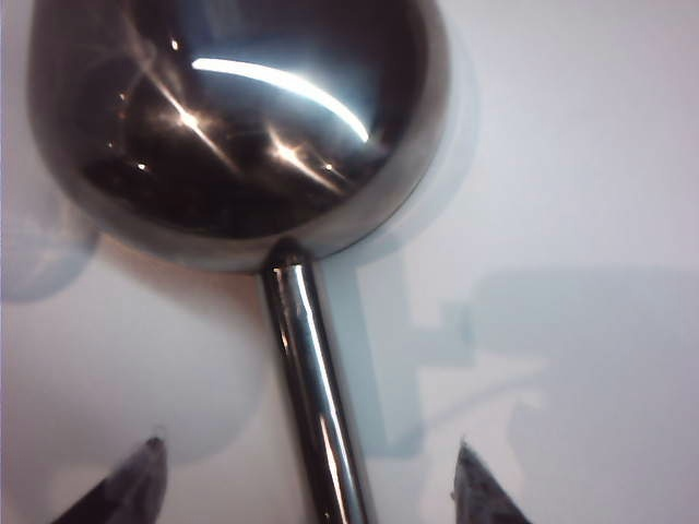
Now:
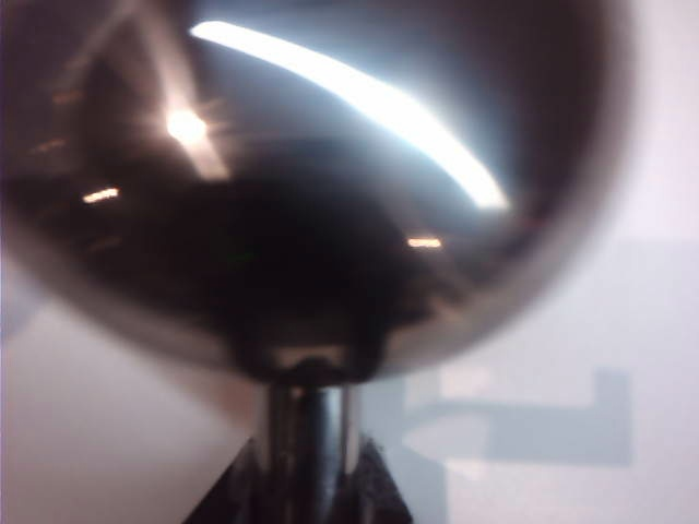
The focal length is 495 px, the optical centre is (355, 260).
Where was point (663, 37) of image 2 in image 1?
[485, 38]
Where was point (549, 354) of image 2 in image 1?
[442, 249]
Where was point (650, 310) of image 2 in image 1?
[503, 212]
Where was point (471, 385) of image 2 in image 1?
[393, 276]
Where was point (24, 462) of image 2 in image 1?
[98, 365]
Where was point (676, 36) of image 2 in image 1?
[494, 36]
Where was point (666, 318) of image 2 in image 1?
[515, 216]
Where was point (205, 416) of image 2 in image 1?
[219, 318]
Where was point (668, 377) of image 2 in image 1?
[522, 255]
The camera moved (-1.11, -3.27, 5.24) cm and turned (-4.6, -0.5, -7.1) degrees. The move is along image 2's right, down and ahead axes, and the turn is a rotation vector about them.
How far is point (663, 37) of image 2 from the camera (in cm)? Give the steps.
Match in image 1: (485, 38)
Lens distortion: small
With the camera's turn undone = (485, 38) rotated by (4.6, 0.5, 7.1) degrees = (525, 7)
Shift in x = 525 - 663 = -138 px
Pixels from centre = 525 - 355 = 170 px
Depth = (focal length * move right - pixels from centre * move ahead) / shift = (495 * (-1.11) - 170 * 5.24) / (-138) = (-549.45 - 890.8) / (-138) = -1440.25 / (-138) = 10.4 cm
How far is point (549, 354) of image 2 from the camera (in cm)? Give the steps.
Match in image 1: (442, 249)
Lens distortion: small
With the camera's turn undone = (442, 249) rotated by (4.6, 0.5, 7.1) degrees = (450, 220)
Shift in y = 220 - 354 = -134 px
Pixels from centre = 220 - 260 = -40 px
Depth = (focal length * move down - pixels from centre * move ahead) / shift = (495 * (-3.27) - (-40) * 5.24) / (-134) = (-1618.65 - (-209.6)) / (-134) = -1409.05 / (-134) = 10.5 cm
